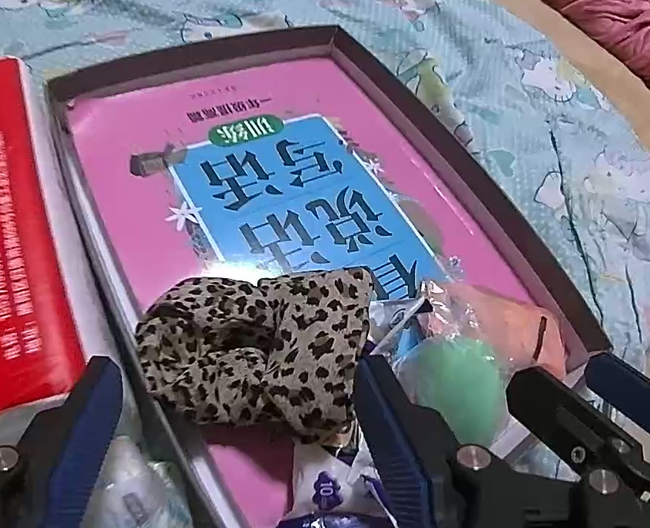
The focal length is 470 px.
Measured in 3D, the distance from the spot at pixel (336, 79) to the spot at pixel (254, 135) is 9.6 cm.
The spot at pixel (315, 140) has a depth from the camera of 30.1 cm.
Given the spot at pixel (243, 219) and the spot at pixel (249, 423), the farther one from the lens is the spot at pixel (243, 219).
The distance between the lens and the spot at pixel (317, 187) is 27.9 cm.
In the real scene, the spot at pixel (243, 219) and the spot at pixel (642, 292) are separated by 29.8 cm, point to point.
